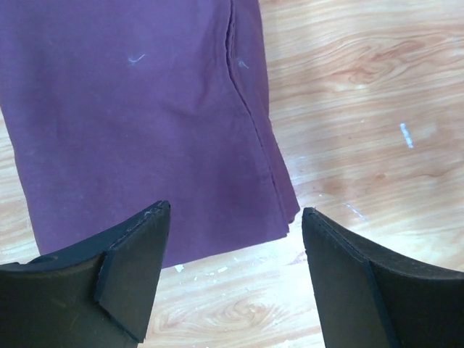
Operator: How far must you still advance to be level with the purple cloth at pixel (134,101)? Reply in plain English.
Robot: Along where the gripper points, the separation between its tips and the purple cloth at pixel (134,101) is 0.092 m.
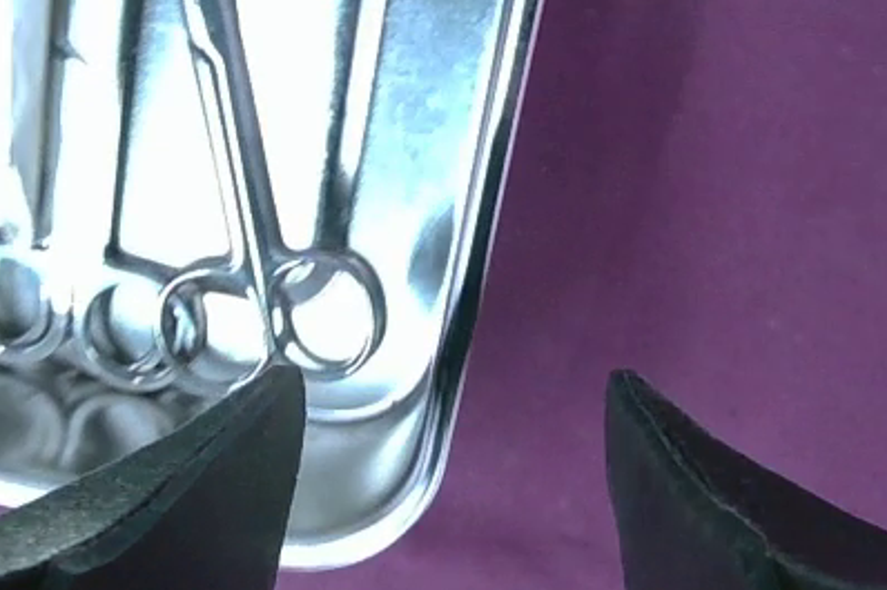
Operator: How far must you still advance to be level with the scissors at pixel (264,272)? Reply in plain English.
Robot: Along where the gripper points, the separation between its tips and the scissors at pixel (264,272) is 0.040 m.
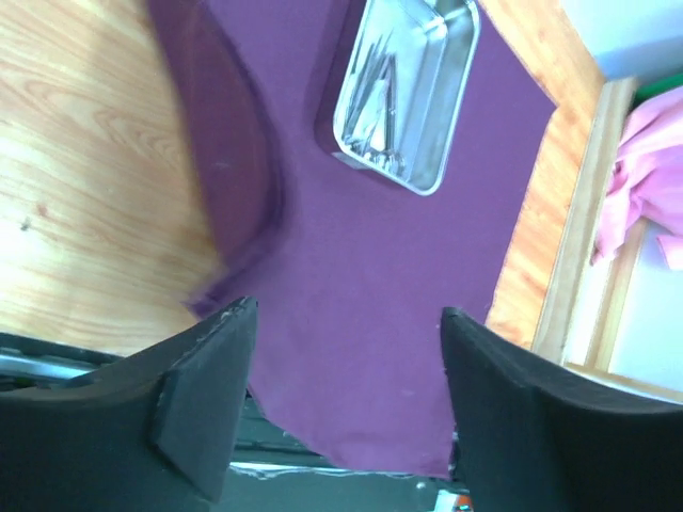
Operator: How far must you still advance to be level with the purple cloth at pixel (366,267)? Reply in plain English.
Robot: Along where the gripper points, the separation between its tips and the purple cloth at pixel (366,267) is 0.219 m.
